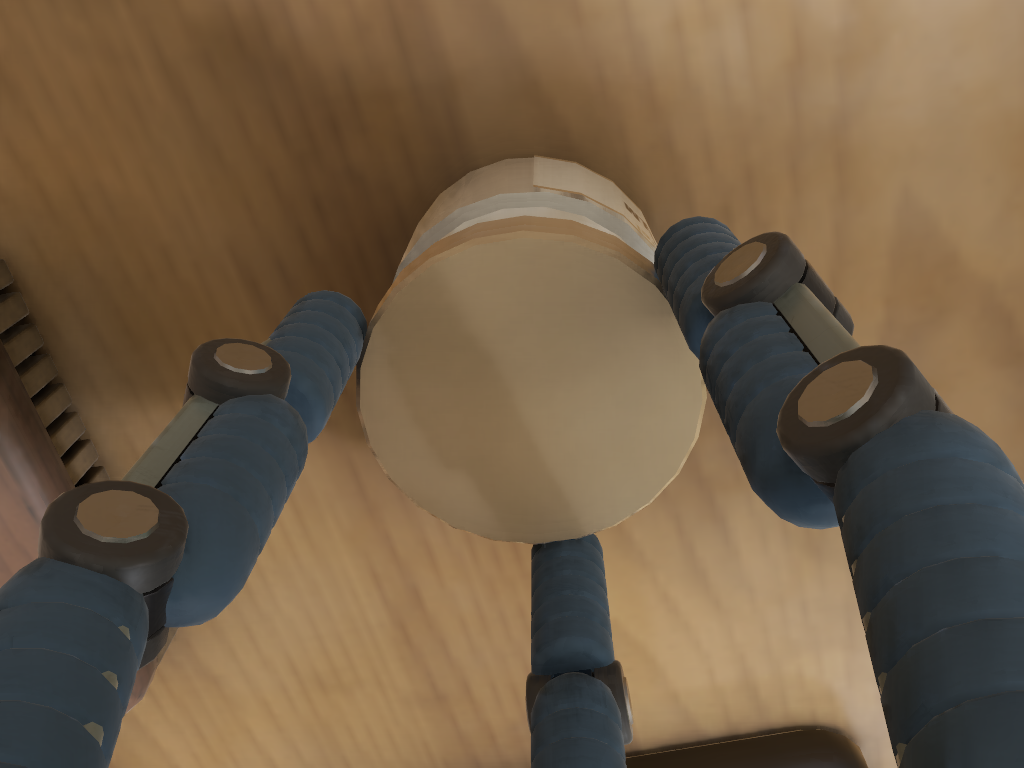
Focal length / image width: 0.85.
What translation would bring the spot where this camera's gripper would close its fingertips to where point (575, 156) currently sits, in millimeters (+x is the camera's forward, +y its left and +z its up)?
(53, -13, 63)

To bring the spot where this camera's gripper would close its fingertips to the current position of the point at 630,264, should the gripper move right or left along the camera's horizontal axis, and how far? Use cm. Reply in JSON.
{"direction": "right", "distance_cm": 1.8}

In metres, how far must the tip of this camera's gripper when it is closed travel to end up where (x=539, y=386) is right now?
0.006

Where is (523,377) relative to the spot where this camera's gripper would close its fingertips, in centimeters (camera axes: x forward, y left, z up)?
(0.1, 0.1, 0.7)

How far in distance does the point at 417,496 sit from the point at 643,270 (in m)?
0.066

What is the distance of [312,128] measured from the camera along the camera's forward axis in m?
0.218

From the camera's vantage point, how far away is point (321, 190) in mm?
225

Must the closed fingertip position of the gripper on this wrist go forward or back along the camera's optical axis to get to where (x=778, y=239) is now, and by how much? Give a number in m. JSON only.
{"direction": "back", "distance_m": 0.045}

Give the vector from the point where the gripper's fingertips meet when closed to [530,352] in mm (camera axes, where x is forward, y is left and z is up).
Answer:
(-1, 0, 12)

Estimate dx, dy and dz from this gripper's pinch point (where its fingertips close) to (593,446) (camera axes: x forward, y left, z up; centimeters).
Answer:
(0.8, -1.3, -0.7)

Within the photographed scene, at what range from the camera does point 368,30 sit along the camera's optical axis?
8.18 inches

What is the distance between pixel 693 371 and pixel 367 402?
0.064m

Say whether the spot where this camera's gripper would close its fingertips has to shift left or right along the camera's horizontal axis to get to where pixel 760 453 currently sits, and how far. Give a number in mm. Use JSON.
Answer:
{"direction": "right", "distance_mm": 24}

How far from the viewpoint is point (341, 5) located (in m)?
0.206

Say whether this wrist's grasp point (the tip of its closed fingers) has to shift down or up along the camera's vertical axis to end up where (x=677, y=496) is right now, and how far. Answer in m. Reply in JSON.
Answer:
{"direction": "down", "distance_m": 0.028}

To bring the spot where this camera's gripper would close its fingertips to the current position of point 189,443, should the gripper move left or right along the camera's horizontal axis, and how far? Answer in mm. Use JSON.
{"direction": "left", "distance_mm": 47}

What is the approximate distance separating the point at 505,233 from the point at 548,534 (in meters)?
0.066

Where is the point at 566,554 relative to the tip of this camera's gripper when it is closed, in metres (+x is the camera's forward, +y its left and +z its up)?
(0.015, -0.008, -0.030)

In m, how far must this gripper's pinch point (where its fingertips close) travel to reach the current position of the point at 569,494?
0.023

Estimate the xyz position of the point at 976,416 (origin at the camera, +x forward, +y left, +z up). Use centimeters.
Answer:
(24.8, -13.2, -0.9)
